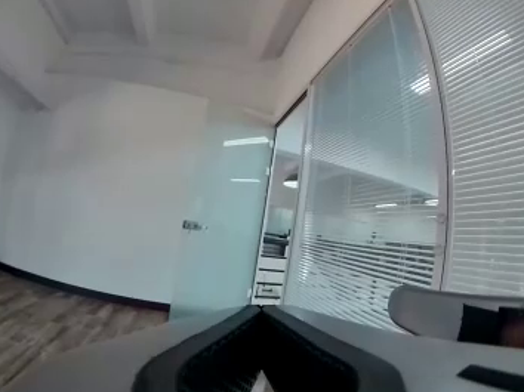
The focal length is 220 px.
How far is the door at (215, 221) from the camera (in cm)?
235.0
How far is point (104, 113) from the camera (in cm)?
219.1
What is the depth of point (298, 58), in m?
2.152
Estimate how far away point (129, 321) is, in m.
1.724
